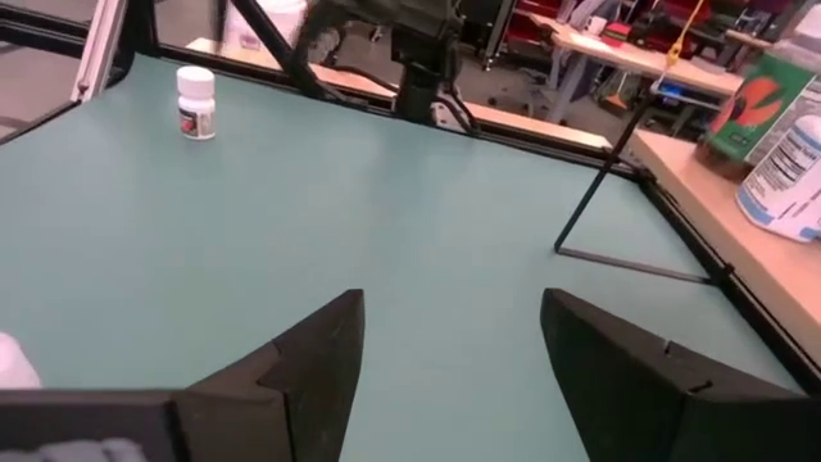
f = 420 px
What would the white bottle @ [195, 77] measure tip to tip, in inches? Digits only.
2.8
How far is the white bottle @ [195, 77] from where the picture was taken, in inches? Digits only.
16.1
